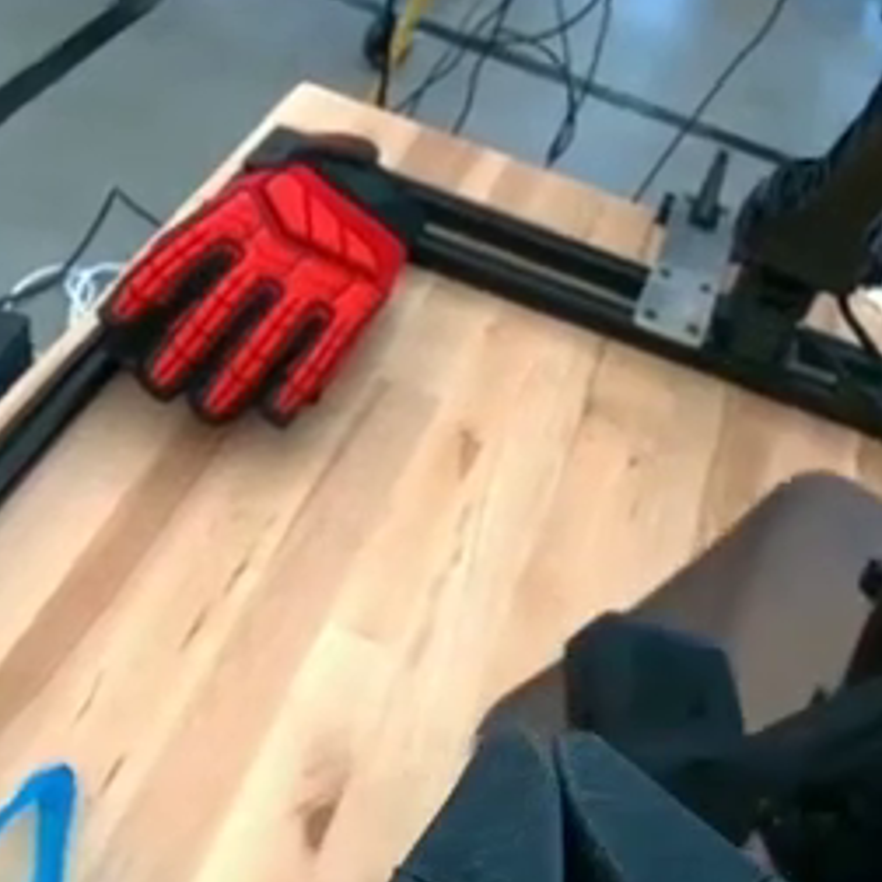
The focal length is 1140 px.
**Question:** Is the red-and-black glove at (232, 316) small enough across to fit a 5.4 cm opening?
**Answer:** no

